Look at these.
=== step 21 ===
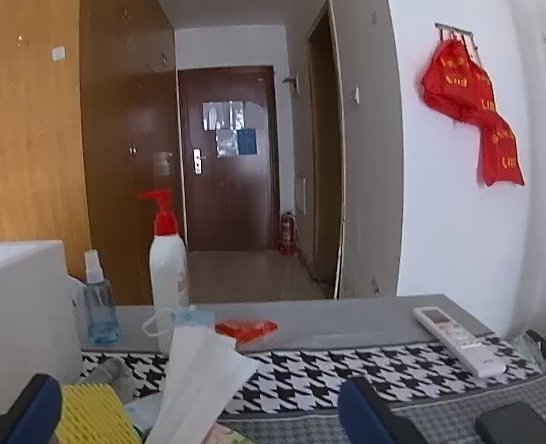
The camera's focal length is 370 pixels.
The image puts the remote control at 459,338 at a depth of 16.3 inches.
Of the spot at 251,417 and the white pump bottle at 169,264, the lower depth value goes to the spot at 251,417.
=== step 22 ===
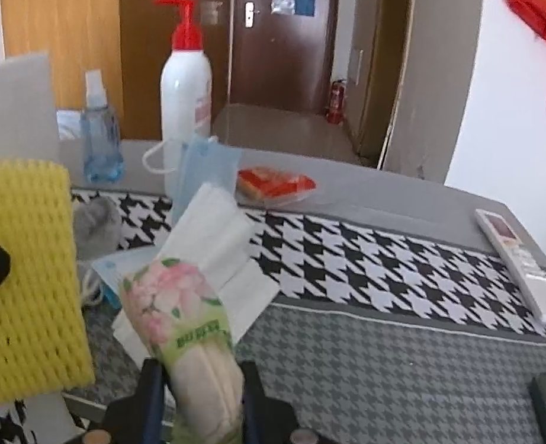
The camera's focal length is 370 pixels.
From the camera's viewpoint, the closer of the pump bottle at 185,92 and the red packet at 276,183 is the pump bottle.
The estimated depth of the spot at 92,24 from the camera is 44.5 inches.
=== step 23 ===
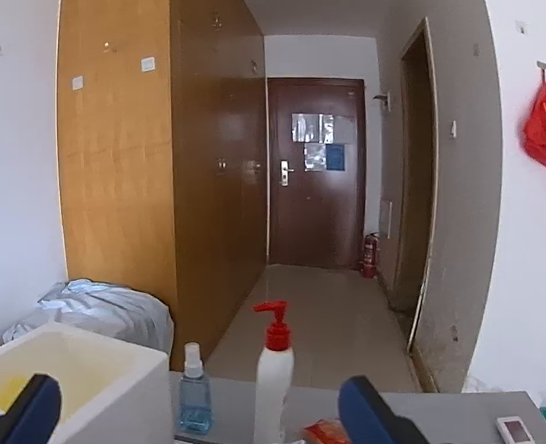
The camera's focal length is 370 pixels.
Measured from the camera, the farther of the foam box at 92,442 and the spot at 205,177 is the spot at 205,177.
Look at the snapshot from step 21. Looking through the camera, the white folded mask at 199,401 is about 10.4 inches away.
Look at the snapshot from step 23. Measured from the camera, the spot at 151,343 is 51.3 inches away.
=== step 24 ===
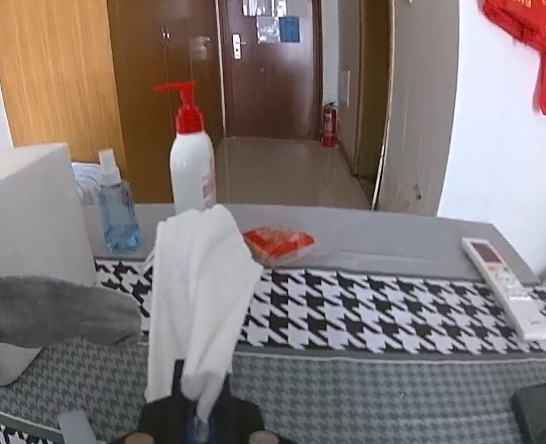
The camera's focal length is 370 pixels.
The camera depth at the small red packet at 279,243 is 15.9 inches.
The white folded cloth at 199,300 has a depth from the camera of 5.0 inches.
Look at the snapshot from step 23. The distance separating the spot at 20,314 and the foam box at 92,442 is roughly 53.2 inches.
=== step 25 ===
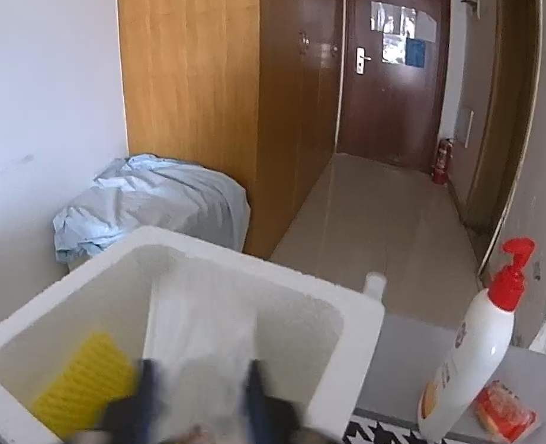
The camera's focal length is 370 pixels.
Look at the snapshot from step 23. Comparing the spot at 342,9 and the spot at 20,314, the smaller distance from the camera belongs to the spot at 20,314.
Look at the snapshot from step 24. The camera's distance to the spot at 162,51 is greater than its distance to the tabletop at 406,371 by 58.9 inches.
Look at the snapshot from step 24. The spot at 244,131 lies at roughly 150.1 inches from the camera.
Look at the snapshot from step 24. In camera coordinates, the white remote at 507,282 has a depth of 14.4 inches.
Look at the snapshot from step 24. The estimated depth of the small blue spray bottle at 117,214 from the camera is 15.8 inches.
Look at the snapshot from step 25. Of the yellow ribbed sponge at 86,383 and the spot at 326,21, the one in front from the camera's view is the yellow ribbed sponge at 86,383.
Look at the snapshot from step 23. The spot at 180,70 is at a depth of 56.5 inches.
